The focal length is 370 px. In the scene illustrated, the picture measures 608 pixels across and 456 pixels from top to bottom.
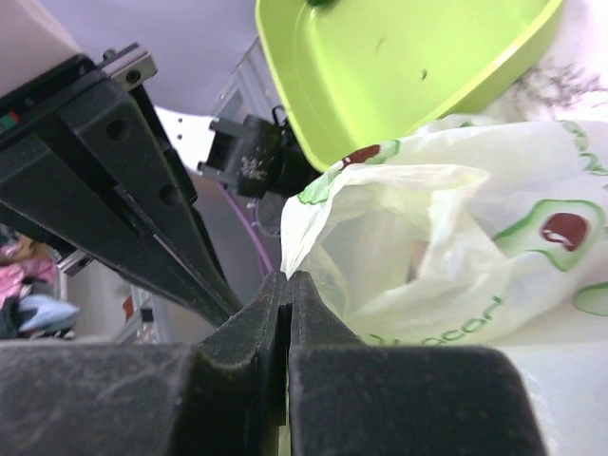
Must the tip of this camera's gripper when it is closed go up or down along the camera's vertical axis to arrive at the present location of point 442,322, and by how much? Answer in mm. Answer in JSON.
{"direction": "down", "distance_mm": 22}

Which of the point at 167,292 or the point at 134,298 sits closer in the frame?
the point at 167,292

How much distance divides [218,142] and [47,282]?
1770 millimetres

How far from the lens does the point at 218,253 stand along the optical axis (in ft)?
2.054

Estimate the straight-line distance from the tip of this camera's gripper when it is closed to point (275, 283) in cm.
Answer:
2.4

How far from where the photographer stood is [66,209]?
0.126m

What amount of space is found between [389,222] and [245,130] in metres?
0.277

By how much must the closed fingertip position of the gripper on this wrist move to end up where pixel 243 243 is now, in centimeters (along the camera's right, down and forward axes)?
(-9.2, 0.2, 43.6)

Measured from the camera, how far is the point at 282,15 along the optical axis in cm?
52.5

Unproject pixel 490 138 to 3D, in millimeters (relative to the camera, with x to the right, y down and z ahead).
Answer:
(86, -43, 173)

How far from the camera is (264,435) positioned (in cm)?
6.5

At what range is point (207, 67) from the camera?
65.1 centimetres

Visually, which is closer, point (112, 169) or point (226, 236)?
point (112, 169)

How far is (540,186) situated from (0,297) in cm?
202.5

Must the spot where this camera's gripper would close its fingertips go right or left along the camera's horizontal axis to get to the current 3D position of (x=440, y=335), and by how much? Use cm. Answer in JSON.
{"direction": "right", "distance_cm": 6.7}

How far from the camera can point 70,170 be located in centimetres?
12.1

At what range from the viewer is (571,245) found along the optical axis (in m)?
0.169

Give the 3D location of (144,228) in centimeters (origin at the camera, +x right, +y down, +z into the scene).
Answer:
(-6.5, -0.1, 14.9)

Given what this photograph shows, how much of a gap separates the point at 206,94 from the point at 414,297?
25.54 inches

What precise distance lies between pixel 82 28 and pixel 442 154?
589mm

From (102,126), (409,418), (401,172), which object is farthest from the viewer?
(401,172)

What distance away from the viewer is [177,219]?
153 mm

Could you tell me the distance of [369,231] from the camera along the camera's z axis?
6.39 inches

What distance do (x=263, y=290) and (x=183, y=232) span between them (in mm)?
56

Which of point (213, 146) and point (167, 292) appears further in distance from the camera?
point (213, 146)

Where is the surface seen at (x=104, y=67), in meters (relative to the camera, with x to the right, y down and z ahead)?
(-0.073, -0.058, 0.133)

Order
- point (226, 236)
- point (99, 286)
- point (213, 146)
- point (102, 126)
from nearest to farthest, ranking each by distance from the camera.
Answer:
point (102, 126)
point (213, 146)
point (226, 236)
point (99, 286)
